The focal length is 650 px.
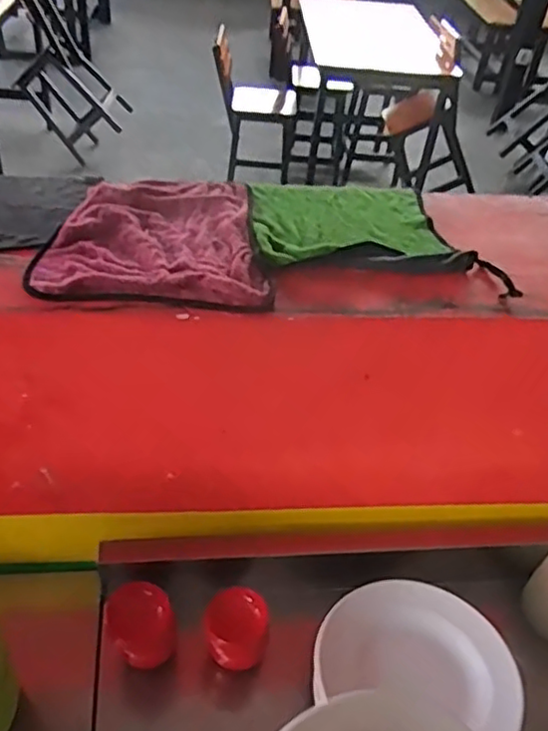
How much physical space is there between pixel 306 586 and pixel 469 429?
316 millimetres

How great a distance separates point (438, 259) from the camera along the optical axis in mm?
725

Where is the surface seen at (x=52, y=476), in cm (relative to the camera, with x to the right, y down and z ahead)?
(-25.9, 13.0, 73.8)

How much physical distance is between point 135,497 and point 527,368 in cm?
48.4

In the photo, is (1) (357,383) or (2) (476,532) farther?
(2) (476,532)

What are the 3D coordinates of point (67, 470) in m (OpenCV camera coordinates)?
(-0.240, 0.122, 0.737)

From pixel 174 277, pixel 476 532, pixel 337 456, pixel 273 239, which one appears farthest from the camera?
pixel 476 532

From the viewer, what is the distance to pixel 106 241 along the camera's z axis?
0.69 m

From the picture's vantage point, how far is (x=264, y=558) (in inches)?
33.90

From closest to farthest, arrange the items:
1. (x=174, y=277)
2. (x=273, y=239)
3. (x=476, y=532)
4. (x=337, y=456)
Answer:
(x=174, y=277) < (x=273, y=239) < (x=337, y=456) < (x=476, y=532)

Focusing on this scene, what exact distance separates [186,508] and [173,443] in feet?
0.40

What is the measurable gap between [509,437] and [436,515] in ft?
0.51

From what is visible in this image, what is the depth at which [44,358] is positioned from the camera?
625 mm

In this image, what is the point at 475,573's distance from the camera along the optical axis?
90.1 centimetres

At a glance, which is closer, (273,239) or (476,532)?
(273,239)

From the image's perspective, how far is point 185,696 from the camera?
789 mm

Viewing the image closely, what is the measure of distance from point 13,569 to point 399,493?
1.718 ft

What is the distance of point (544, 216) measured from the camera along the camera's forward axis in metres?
0.89

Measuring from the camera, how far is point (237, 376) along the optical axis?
2.266 ft

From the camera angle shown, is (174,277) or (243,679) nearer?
(174,277)

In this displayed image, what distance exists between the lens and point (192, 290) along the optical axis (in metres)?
0.63

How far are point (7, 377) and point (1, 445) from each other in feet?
0.35

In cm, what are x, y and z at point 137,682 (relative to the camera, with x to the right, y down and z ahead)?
(-17.3, 40.2, 77.7)
